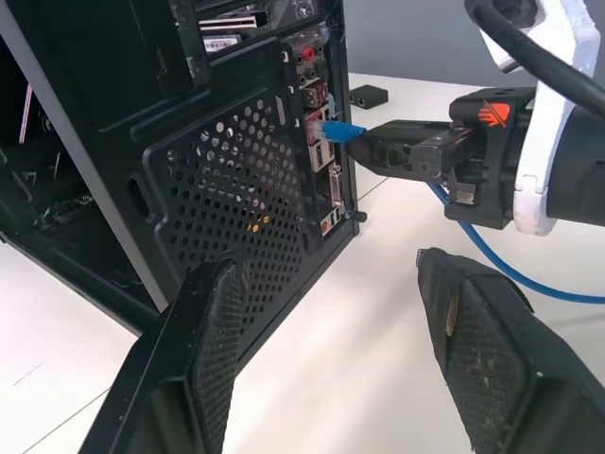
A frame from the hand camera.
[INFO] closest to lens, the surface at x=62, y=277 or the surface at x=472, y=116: surface at x=472, y=116
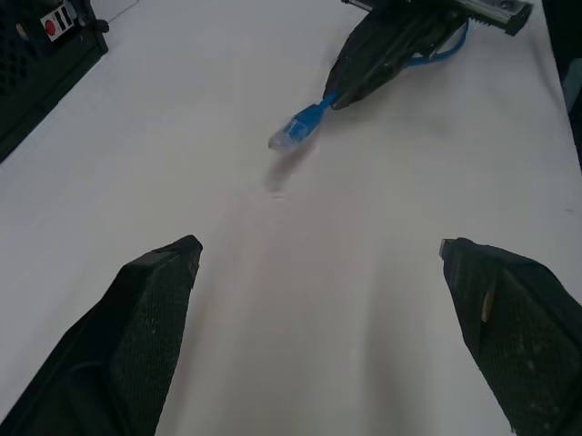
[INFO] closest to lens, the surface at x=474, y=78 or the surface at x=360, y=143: surface at x=360, y=143
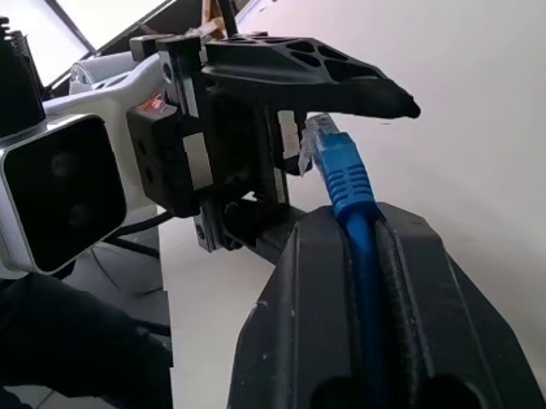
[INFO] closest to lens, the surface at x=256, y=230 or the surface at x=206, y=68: surface at x=206, y=68
